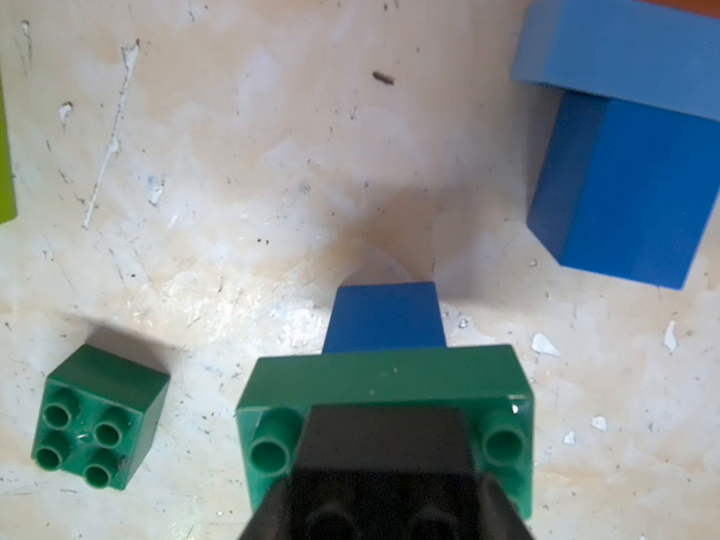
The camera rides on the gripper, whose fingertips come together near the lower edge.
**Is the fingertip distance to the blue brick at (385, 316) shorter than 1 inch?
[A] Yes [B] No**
B

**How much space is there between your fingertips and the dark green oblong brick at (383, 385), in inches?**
0.8 inches

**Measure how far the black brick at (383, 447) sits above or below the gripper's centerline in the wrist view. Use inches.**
up 0.7 inches

